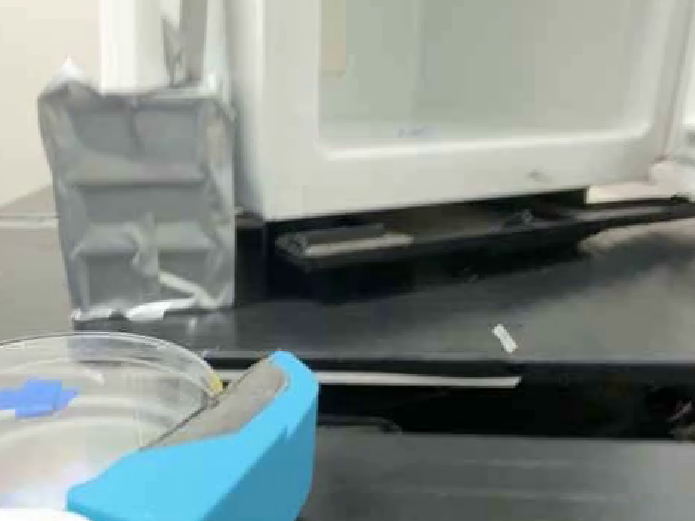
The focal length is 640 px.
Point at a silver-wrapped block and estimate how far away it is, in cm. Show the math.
Location: (142, 206)
Edges: (135, 91), (142, 320)
Apparent size = √((142 − 135)² + (320 − 91)²) = 229 px
Real size ≈ 11.5 cm
Distance from the camera = focal length × real size ÷ apparent size = 640 × 11.5 ÷ 229 = 32.1 cm
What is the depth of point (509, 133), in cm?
48.4
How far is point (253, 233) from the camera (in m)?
0.449
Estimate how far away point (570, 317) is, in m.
0.320
